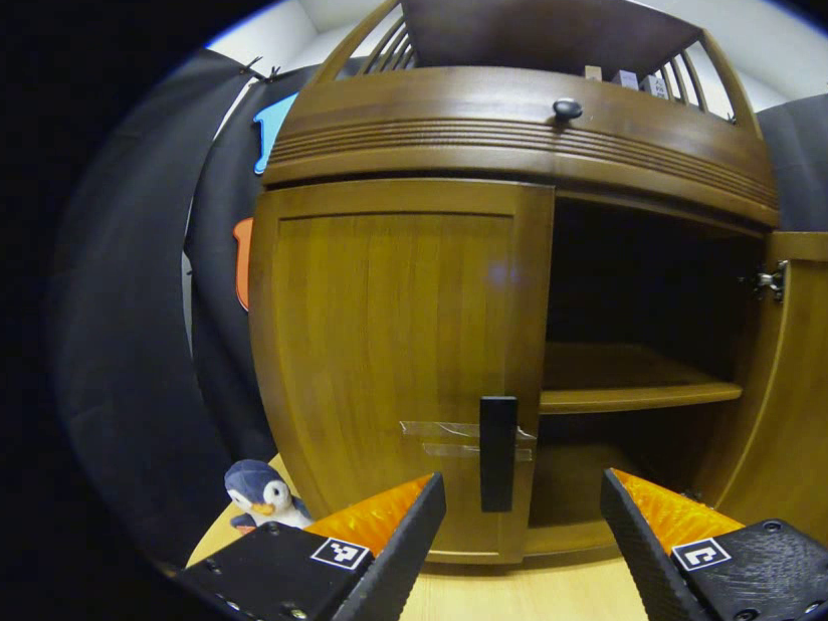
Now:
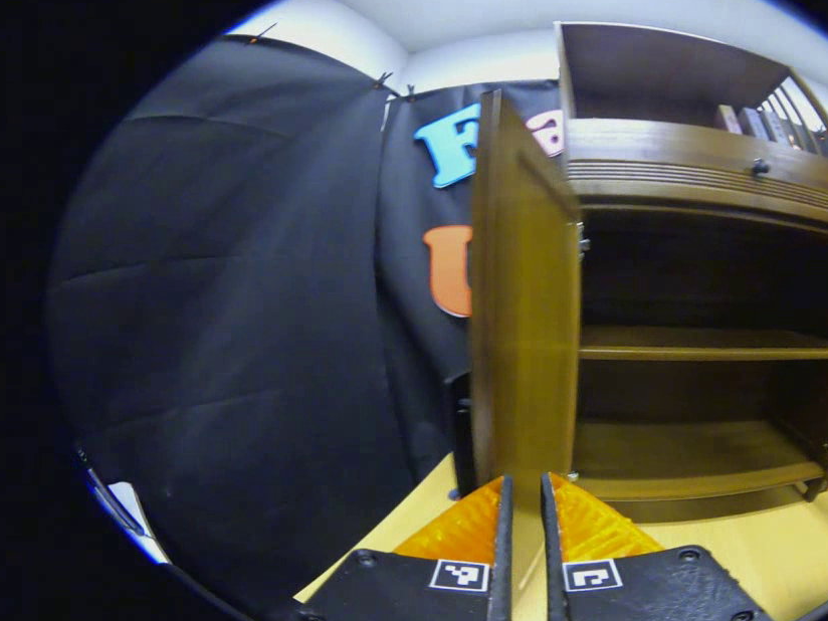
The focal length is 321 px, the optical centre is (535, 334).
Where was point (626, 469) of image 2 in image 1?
hidden
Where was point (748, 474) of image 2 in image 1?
[566, 527]
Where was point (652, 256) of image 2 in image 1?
hidden
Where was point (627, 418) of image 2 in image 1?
hidden
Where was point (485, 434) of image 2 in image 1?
moved
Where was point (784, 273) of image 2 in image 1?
[634, 272]
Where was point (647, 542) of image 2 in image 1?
on the gripper
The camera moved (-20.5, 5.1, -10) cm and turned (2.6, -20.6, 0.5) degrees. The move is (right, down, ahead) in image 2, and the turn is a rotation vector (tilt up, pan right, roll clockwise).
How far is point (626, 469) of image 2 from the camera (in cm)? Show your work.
Same point in image 1: hidden, so can't triangulate
Depth ≈ 52.5 cm
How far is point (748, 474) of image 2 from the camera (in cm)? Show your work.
Same point in image 1: (566, 527)
Lens distortion: too large to triangulate
Depth ≈ 44.0 cm
